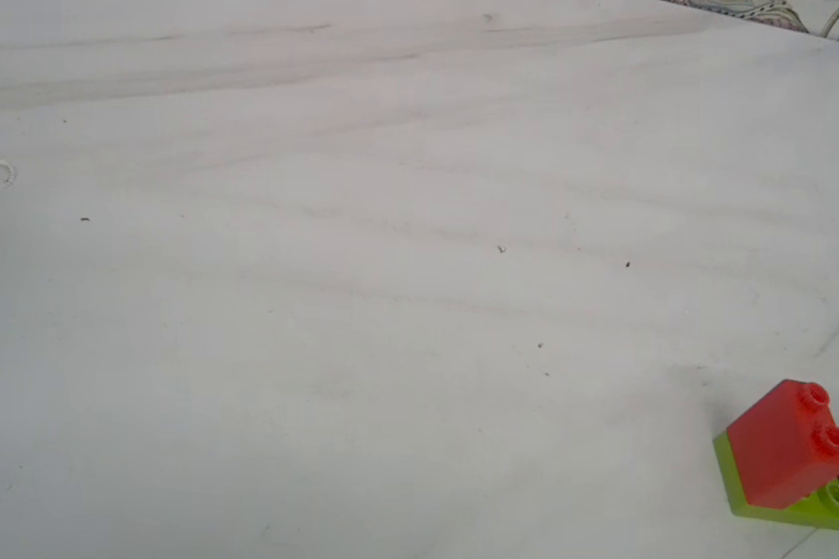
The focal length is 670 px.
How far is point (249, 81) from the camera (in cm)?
35.8
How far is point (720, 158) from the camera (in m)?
0.418
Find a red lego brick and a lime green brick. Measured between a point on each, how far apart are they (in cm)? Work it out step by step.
Red lego brick: pixel (787, 442), depth ≈ 24.4 cm
Lime green brick: pixel (827, 507), depth ≈ 26.6 cm
Gap across the image ≈ 4.1 cm
Depth gap = 26.6 - 24.4 = 2.2 cm
Total distance = √(gap across the image² + depth gap²) = √(4.1² + 2.2²) = 4.7 cm
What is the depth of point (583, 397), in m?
0.283
